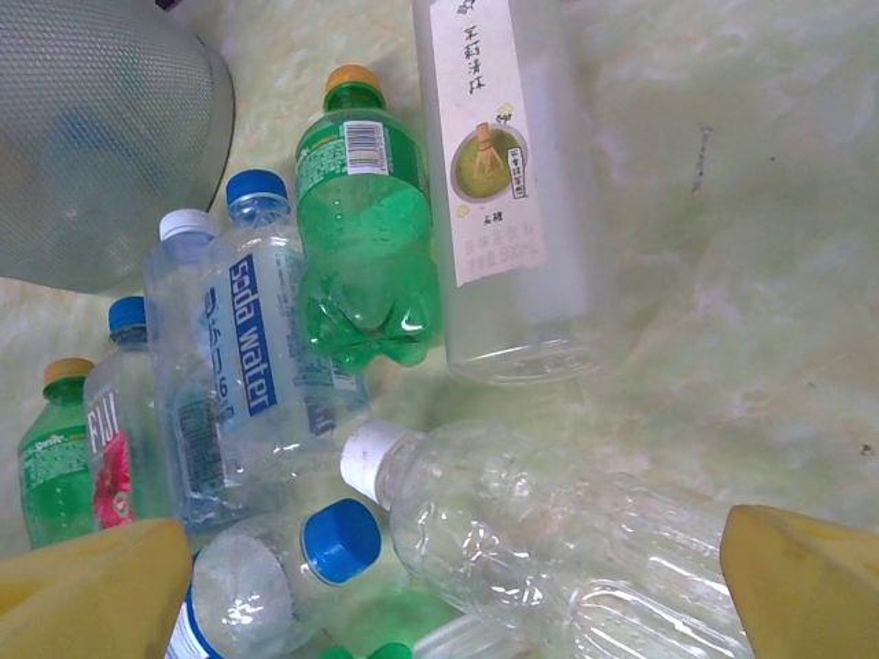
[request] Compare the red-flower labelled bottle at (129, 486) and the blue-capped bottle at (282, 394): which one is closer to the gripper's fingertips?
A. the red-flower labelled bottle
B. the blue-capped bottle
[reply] B
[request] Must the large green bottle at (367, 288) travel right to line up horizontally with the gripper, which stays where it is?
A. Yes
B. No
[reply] A
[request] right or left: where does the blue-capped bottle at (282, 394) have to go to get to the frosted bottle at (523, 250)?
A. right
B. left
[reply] A
